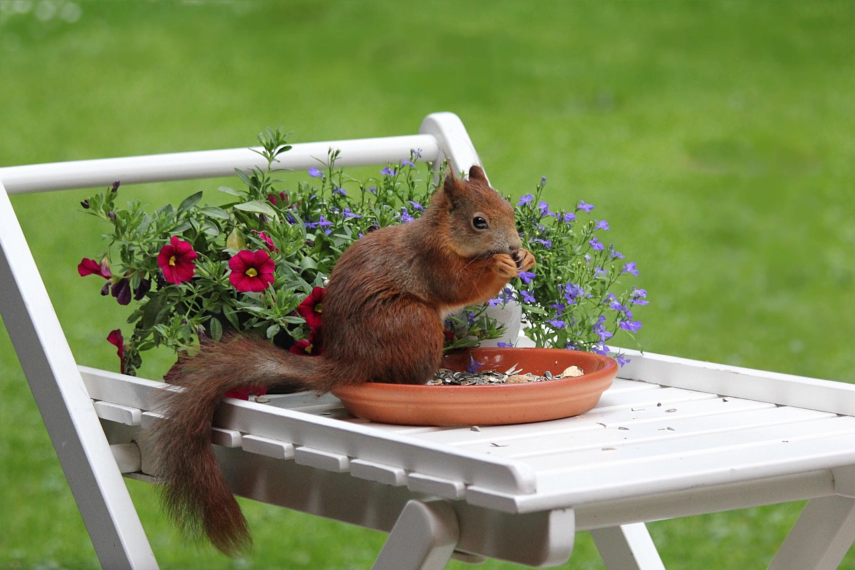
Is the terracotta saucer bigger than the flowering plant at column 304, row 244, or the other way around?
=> Comparing the real dimensions of the terracotta saucer and the flowering plant at column 304, row 244, the bigger is the flowering plant.
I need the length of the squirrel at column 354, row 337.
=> Lengthwise, the squirrel at column 354, row 337 comes in at around 36 centimetres.
